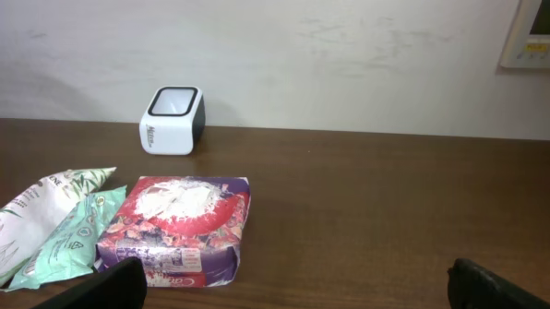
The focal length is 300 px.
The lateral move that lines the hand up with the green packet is 21.4 centimetres to the left.
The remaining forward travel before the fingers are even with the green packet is 13.7 centimetres.
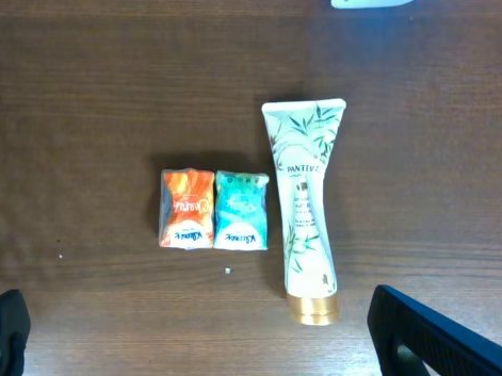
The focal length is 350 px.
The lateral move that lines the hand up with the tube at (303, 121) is 9.5 centimetres to the right.
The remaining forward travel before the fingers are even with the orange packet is 21.8 centimetres.
